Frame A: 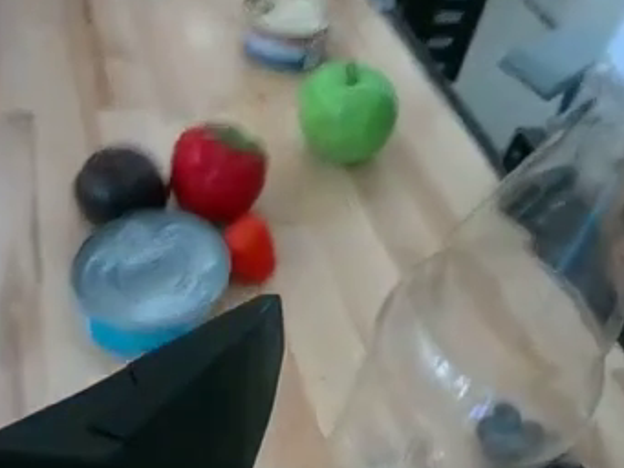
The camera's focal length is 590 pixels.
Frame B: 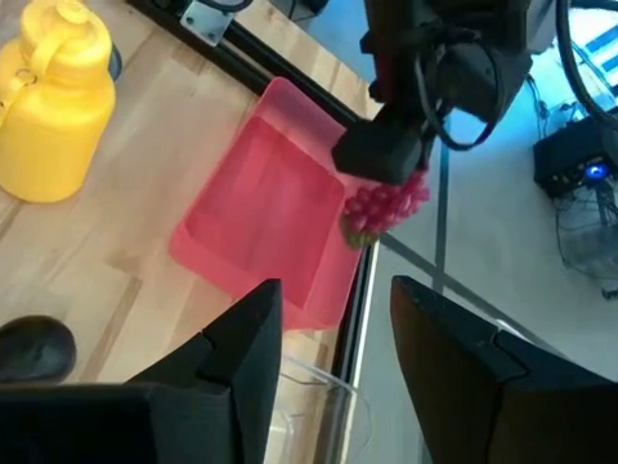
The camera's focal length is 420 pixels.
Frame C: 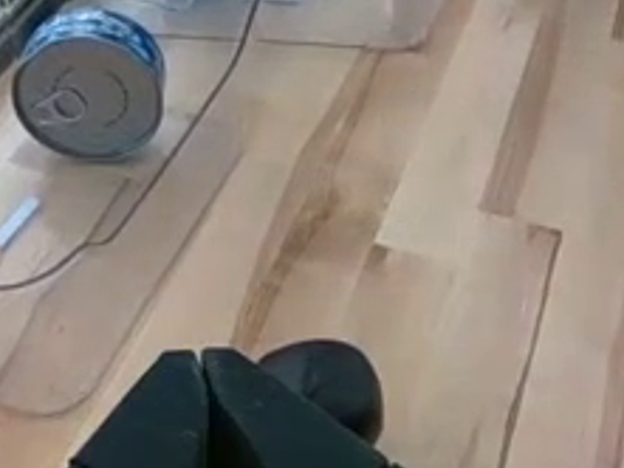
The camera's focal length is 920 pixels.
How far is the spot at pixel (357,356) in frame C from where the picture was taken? approximately 0.391m
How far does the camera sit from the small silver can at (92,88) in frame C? approximately 0.494m
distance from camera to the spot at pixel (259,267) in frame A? approximately 0.392m
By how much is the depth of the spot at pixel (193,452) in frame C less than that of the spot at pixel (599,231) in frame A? 0.066m
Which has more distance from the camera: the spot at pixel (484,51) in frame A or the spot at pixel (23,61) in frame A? the spot at pixel (484,51) in frame A
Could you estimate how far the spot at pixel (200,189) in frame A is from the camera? approximately 0.398m
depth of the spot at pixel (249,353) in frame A approximately 0.092m
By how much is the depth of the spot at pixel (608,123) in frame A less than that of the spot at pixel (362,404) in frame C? 0.248m
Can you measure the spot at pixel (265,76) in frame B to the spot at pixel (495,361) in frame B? approximately 0.559m
